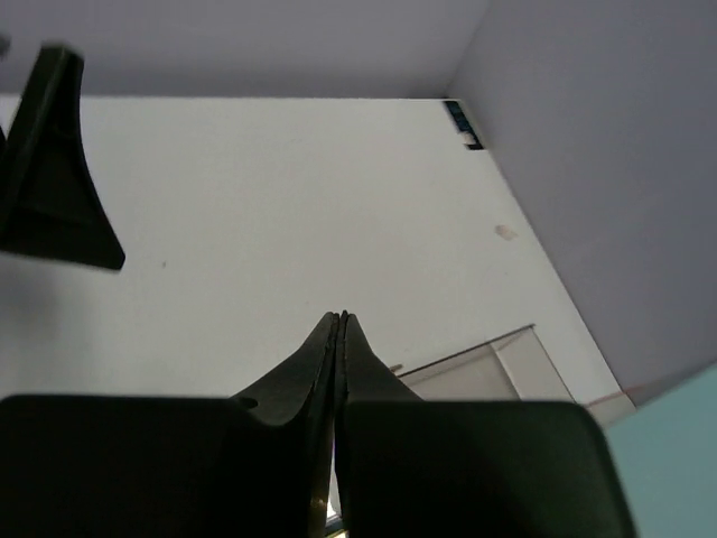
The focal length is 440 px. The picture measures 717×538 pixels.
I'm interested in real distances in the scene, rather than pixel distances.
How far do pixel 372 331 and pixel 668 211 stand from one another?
1.118ft

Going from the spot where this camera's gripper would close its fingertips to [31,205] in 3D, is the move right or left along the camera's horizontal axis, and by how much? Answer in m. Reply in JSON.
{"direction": "left", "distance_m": 0.153}

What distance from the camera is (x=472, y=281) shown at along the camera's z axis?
1.823 ft

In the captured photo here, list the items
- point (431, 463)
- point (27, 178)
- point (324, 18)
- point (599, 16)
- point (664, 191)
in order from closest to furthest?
point (431, 463), point (27, 178), point (664, 191), point (599, 16), point (324, 18)

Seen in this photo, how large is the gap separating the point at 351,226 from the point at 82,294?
297mm

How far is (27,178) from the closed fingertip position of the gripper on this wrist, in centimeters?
17.2

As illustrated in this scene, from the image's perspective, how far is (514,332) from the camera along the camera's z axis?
528mm

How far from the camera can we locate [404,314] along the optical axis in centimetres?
50.5

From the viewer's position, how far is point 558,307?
22.62 inches

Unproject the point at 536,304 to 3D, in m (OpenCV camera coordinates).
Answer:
(0.229, 0.037, 0.566)

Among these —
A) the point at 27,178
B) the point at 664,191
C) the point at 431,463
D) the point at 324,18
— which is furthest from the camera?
the point at 324,18

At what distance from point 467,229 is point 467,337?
0.532 ft

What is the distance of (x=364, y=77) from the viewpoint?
692mm

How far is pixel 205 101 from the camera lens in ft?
1.915

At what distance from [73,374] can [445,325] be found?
376mm

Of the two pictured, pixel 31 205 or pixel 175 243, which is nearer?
pixel 31 205

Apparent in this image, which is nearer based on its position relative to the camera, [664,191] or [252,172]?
[664,191]

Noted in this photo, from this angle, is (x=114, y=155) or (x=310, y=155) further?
(x=310, y=155)

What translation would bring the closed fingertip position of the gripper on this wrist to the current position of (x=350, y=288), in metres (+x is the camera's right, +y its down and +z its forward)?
(-0.004, -0.002, 0.353)

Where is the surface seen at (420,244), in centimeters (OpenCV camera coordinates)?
(7.9, -3.9, 56.2)

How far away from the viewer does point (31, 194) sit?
21.1 cm

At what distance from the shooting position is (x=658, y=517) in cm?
21.3

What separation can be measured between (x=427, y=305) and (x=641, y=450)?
0.997 ft

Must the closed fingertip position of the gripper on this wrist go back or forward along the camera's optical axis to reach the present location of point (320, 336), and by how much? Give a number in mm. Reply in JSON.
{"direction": "back", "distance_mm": 28}

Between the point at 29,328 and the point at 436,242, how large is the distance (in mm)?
445

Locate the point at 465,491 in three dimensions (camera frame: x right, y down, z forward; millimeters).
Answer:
(7, 15, 30)

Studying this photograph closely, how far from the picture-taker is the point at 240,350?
17.04 inches
